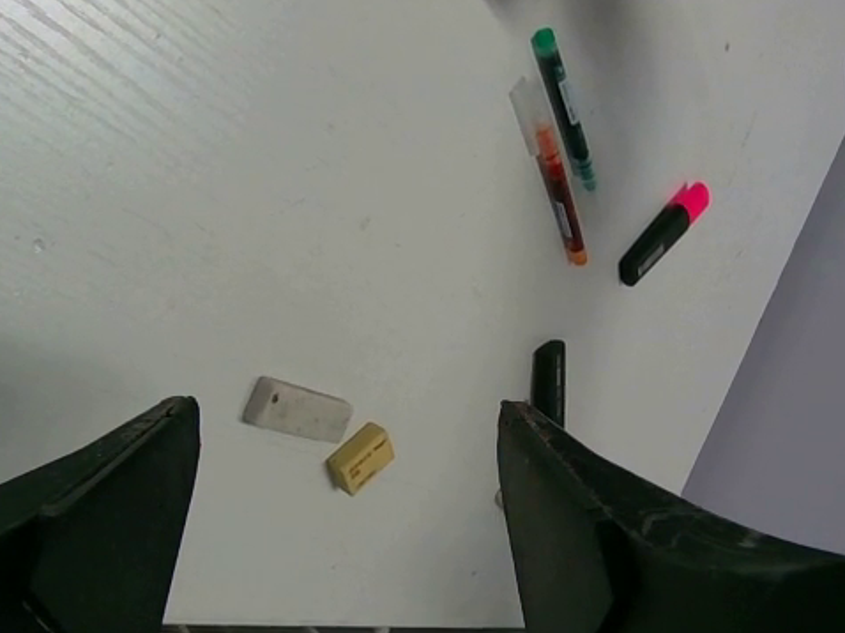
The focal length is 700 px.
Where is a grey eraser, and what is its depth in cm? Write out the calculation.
Pixel: (280, 407)
Endpoints: (291, 434), (305, 387)
Size in pixels = √((305 − 291)² + (434 − 387)²) = 49 px
Actual size ≈ 2.3 cm
Distance = focal length × actual size / size in pixels = 700 × 2.3 / 49 = 32.9 cm
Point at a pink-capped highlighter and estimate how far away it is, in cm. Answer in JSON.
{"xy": [688, 205], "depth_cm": 52.7}
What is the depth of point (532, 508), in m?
0.116
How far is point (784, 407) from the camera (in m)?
0.801
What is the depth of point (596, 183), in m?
0.445
